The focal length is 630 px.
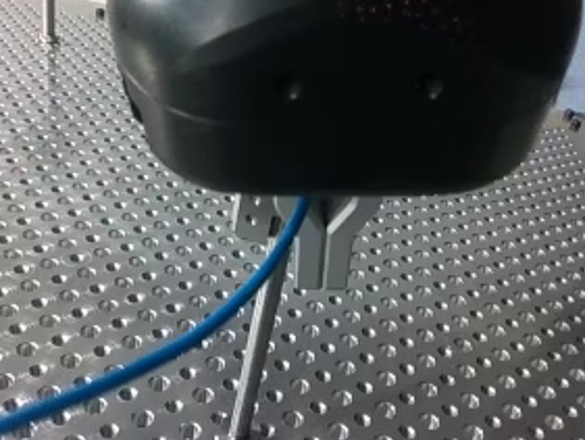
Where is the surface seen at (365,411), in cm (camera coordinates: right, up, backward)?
(3.3, -8.6, -28.2)

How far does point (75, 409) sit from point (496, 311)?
0.240 metres

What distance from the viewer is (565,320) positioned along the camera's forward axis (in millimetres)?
373

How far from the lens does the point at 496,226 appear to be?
45.9 centimetres

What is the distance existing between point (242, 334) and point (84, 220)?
0.125 meters

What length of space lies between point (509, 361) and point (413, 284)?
7.0 centimetres

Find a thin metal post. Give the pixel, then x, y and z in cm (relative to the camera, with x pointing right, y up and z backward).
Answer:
[250, 363], at (-1.5, -5.2, -22.6)

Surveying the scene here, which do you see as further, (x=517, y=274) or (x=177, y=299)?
(x=517, y=274)

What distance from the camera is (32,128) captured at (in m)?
0.454

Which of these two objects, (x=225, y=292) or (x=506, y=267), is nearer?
(x=225, y=292)

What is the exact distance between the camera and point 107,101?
0.517 m

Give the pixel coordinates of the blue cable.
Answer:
(144, 363)

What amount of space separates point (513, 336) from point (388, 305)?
69mm

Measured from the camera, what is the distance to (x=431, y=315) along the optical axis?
352mm

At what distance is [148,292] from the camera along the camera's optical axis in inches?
12.69

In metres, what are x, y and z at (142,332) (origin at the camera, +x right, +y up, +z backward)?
(-0.071, -0.053, -0.297)

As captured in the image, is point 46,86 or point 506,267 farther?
point 46,86

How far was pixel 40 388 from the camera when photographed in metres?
0.258

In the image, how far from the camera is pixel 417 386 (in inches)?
11.89
